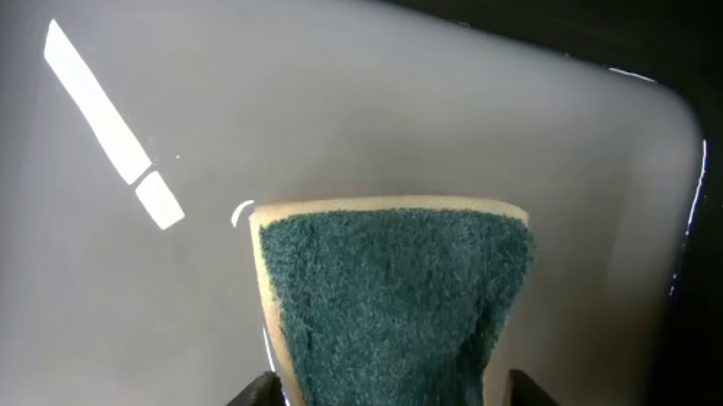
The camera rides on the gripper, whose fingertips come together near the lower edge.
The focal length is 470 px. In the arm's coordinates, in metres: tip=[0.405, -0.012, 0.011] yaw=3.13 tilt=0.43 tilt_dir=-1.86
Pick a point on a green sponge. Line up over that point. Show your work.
Green sponge: at (396, 279)
Going straight down, the gripper lands at: (390, 396)
Gap right in the picture ~ 0.000 m
Gap up in the picture ~ 0.026 m
Picture right, in the arm's axes = (cos(yaw), sin(yaw)) = (cos(3.13), sin(3.13)) = (-1.000, 0.012)
Picture up, in the arm's axes = (-sin(yaw), cos(yaw)) = (-0.012, -1.000)
Move = gap right * picture right + gap up * picture up = 0.000 * (-1.000, 0.012) + 0.026 * (-0.012, -1.000) = (0.000, -0.026) m
New position = tip + move = (0.405, -0.012) + (0.000, -0.026) = (0.405, -0.038) m
Length of the move = sqrt(0.000**2 + (-0.026)**2) = 0.026 m
Lined up to begin with (within 0.02 m)? 0.026 >= 0.02, so no
